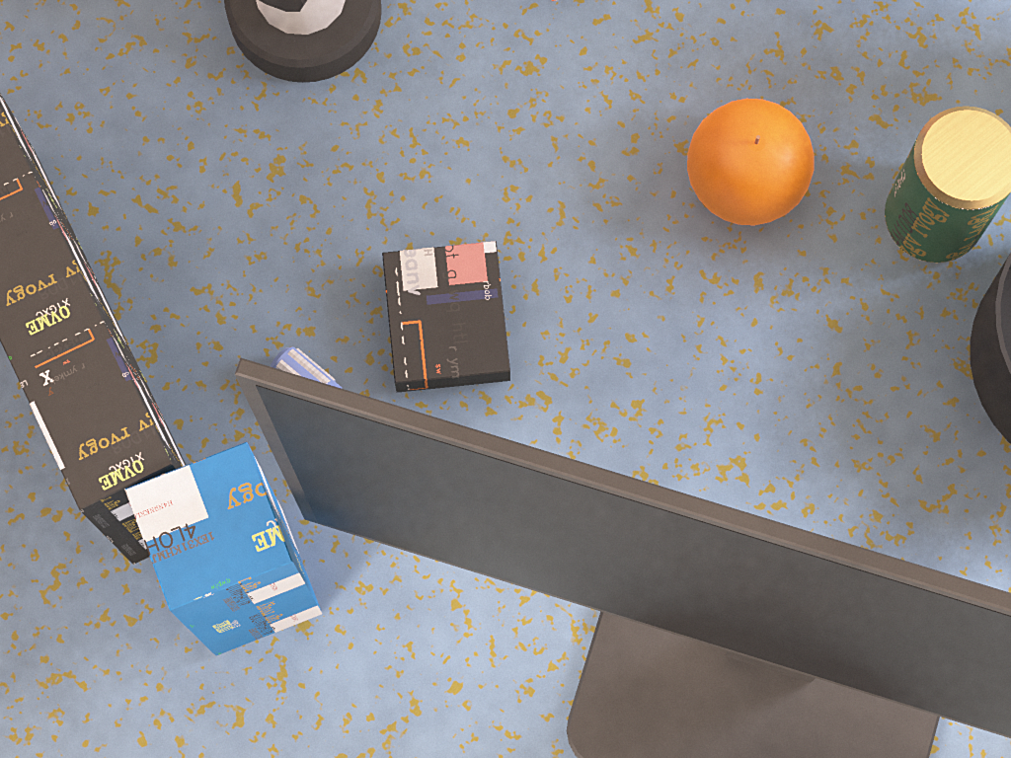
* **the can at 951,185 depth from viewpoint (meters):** 1.40
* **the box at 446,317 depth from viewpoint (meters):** 1.48
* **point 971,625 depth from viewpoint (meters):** 1.05
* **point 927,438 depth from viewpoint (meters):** 1.49
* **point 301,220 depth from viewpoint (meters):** 1.52
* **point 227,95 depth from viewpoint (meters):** 1.54
